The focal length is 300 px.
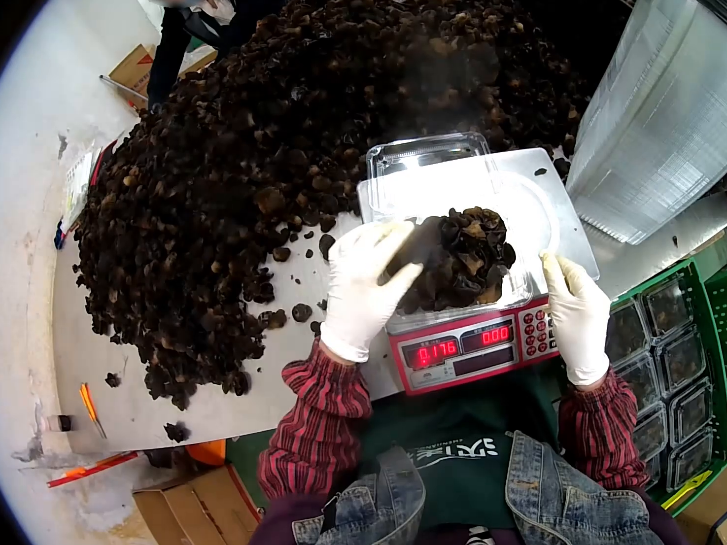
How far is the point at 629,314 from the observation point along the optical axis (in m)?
0.460

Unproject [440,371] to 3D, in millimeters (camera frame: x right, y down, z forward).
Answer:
(102, 136, 386)

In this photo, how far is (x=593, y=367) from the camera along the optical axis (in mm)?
225

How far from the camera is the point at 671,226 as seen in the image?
39.3cm

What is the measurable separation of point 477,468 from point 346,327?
195 millimetres

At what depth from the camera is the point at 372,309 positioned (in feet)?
0.929

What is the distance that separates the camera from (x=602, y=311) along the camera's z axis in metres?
0.224

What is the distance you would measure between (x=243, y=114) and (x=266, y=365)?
18.25 inches

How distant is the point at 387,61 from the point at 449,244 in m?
0.349

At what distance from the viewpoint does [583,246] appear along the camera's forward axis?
0.327 meters

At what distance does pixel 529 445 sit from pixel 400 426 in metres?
0.261

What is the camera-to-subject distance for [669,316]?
43.4 centimetres

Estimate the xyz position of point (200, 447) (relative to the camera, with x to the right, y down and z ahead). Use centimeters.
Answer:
(-95.6, 93.6, 129.7)

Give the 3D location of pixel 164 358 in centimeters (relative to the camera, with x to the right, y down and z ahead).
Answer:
(-42.9, 17.1, 52.0)

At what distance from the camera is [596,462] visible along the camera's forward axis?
0.216m

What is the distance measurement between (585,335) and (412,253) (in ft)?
0.651

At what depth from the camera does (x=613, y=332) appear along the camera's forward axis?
458mm

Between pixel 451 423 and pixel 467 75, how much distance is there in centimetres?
59.8

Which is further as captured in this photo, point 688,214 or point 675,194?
point 688,214

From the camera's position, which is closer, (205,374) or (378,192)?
(378,192)

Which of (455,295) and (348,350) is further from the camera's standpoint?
(455,295)
